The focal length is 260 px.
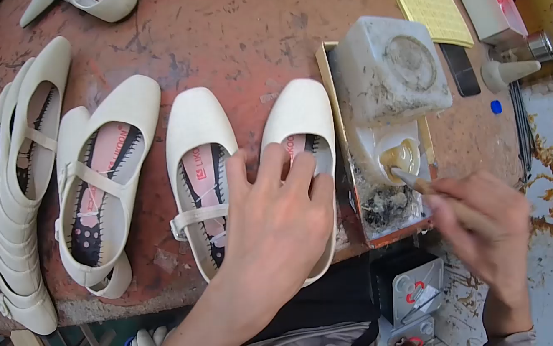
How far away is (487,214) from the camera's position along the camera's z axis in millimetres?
153

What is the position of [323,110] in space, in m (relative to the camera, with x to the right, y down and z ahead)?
(0.055, -0.077, 0.301)

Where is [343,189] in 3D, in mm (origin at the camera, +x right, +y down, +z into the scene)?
(88, 21, 329)

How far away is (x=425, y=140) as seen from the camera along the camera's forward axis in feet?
1.078

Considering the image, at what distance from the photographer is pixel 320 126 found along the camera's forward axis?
11.56 inches

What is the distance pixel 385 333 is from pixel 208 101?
99.6 centimetres

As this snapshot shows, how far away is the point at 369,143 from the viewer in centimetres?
30.7

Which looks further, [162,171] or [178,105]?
[162,171]

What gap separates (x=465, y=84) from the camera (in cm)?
37.4

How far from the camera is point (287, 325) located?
37.7cm

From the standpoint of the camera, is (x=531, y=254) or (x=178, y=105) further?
(x=531, y=254)

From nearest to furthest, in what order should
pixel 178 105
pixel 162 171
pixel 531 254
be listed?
pixel 178 105 < pixel 162 171 < pixel 531 254

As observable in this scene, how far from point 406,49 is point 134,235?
40.0cm

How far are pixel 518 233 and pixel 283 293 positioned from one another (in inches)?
8.17

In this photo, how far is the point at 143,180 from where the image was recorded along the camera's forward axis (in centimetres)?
30.1

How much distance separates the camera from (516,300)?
0.526ft

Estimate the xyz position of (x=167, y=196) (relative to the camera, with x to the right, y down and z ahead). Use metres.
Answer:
(-0.139, 0.026, 0.305)

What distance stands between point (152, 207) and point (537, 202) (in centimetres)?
82.3

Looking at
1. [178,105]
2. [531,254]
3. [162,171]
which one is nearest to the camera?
[178,105]

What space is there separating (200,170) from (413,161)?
27.7 centimetres

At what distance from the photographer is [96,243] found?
0.749 ft

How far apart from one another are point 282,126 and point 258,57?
4.60 inches
